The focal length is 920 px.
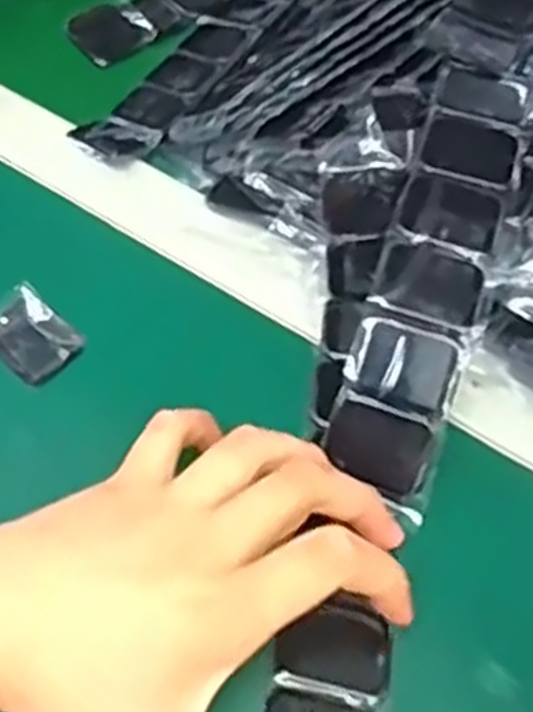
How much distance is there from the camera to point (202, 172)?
463 mm

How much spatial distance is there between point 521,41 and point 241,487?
0.812ft

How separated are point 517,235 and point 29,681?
0.246 meters

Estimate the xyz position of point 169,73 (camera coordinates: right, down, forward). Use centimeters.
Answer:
(-5.5, -16.2, 51.0)

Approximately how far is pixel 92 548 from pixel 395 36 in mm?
300

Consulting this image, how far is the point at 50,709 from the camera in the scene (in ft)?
0.965

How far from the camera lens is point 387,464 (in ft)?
1.252

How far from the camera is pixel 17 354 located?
412 millimetres

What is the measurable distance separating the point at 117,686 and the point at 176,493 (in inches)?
2.64

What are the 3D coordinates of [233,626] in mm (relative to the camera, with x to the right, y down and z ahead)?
(-12, 84, 314)

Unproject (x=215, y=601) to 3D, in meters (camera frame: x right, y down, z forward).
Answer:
(-0.018, 0.076, 0.314)

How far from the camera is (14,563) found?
30.6 centimetres

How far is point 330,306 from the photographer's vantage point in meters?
0.428

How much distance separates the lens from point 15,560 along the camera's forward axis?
30.7 cm

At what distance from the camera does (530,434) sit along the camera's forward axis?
1.355 ft

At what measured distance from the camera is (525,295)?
0.396 m
